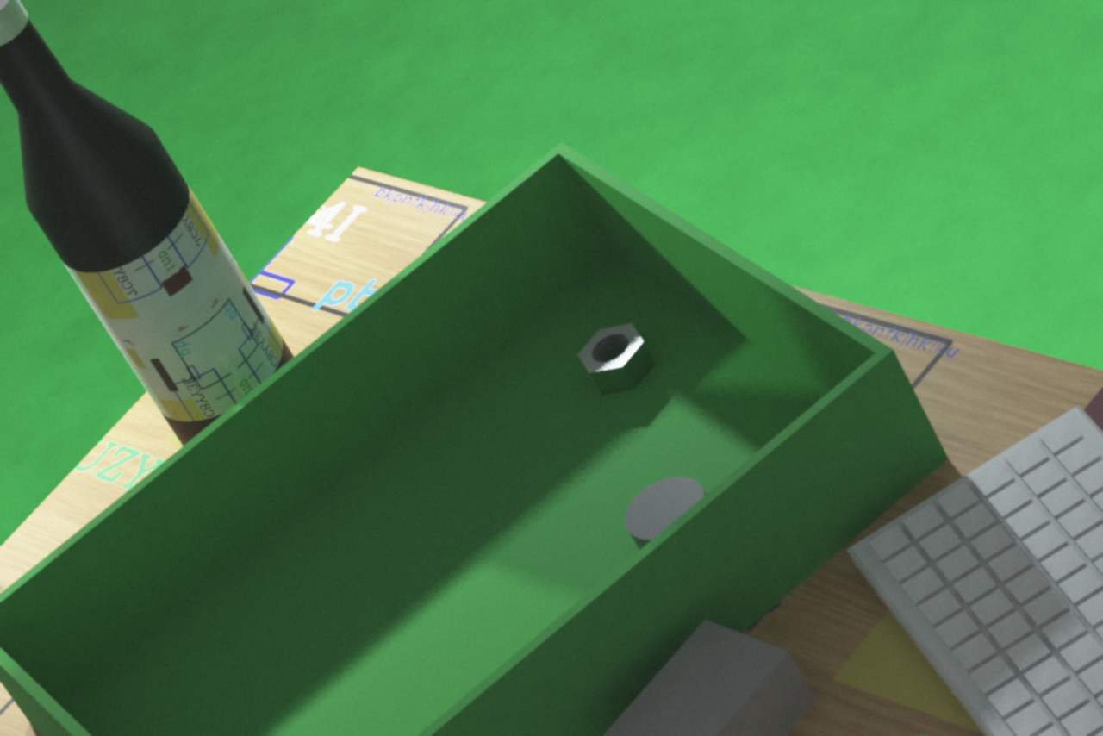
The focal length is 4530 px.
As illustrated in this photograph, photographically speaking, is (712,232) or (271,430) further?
(712,232)

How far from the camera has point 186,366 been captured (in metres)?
2.35

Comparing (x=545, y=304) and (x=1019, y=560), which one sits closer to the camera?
(x=1019, y=560)

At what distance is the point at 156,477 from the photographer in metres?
2.30

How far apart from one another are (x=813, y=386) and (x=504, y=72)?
5.214 feet

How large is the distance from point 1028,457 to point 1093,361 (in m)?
1.13

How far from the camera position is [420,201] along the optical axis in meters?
2.51

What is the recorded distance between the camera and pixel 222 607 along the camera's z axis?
2320 millimetres

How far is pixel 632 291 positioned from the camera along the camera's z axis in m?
2.37

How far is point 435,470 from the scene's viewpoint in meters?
2.33

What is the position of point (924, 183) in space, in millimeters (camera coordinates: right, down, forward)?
(285, -141, 3469)

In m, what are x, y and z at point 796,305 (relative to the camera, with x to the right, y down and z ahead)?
(0.118, -0.030, 2.190)

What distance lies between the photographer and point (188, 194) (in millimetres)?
2331

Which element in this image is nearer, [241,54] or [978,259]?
[978,259]

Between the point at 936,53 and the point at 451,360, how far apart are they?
4.216 ft

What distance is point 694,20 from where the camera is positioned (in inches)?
147.74

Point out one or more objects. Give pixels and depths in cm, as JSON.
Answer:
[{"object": "nut", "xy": [616, 359], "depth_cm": 230.5}]

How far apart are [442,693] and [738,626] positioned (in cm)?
15.6
